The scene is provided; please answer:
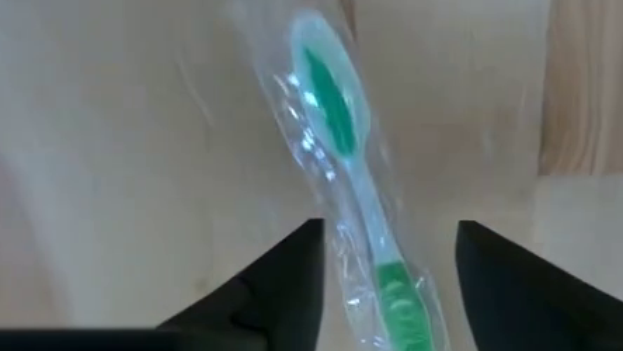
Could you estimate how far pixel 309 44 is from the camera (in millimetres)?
103

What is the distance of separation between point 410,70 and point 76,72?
80 mm

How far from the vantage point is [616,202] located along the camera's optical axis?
0.112 meters

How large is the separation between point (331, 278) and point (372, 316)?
1.7cm

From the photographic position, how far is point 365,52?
104mm

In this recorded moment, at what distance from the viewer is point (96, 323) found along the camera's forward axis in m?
0.144

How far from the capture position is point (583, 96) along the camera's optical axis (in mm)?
103

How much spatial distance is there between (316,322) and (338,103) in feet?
0.160

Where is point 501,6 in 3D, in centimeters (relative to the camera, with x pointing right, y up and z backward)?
(4.2, 3.8, -9.7)

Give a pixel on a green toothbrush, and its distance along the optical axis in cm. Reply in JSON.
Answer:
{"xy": [347, 136], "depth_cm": 10.9}

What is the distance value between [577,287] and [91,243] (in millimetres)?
121

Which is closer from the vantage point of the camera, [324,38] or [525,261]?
[525,261]

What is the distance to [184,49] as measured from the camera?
4.27 inches

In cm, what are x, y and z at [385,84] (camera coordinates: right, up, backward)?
(1.8, 2.2, -10.7)

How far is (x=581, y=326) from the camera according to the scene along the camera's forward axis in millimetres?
58

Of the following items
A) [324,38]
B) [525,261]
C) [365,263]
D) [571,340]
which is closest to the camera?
[571,340]

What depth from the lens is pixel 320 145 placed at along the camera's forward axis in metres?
0.112

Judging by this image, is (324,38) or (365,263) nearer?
(324,38)
